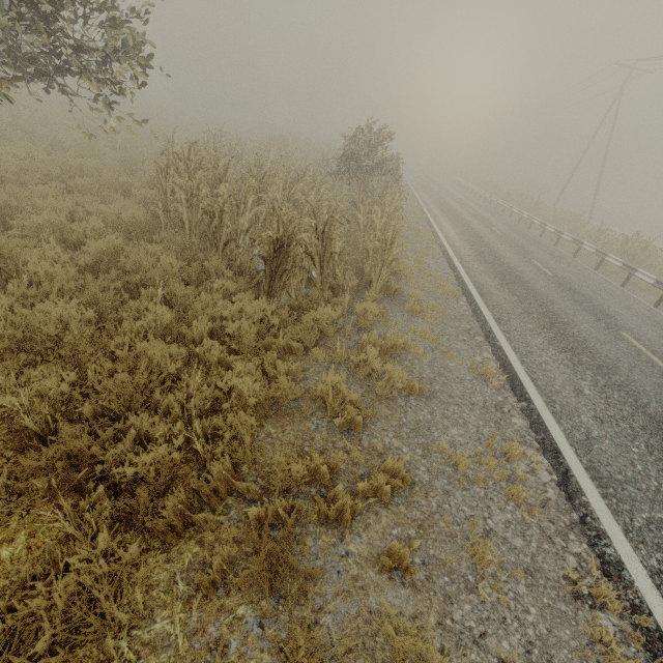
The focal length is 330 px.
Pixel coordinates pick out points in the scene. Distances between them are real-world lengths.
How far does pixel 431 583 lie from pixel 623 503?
2619mm

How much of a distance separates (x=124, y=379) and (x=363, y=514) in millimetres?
2711

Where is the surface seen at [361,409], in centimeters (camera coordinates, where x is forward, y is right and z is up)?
(433, 39, -102)

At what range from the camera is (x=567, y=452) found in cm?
427

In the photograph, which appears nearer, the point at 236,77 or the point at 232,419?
the point at 232,419

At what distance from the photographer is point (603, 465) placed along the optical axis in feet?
13.7

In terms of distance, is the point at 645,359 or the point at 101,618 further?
the point at 645,359

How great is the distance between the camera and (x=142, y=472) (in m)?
2.79

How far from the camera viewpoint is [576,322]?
8180 millimetres

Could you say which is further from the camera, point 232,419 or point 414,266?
point 414,266

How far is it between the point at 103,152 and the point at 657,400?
18384mm

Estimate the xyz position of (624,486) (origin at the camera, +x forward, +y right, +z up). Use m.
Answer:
(3.94, 3.47, -1.84)

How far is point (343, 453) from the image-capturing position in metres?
3.69

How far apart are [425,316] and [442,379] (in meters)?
2.20

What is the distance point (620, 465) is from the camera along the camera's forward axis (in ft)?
13.8

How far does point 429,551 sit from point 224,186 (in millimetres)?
7763

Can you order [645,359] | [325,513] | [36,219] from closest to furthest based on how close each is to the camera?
[325,513]
[36,219]
[645,359]

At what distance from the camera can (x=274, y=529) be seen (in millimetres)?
2879

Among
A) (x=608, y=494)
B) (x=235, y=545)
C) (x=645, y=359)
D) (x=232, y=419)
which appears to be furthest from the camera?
(x=645, y=359)

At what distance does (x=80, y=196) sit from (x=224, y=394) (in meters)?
7.90

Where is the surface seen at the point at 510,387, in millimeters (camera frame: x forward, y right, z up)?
(5484, 2956, -934)

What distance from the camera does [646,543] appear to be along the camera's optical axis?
335 centimetres
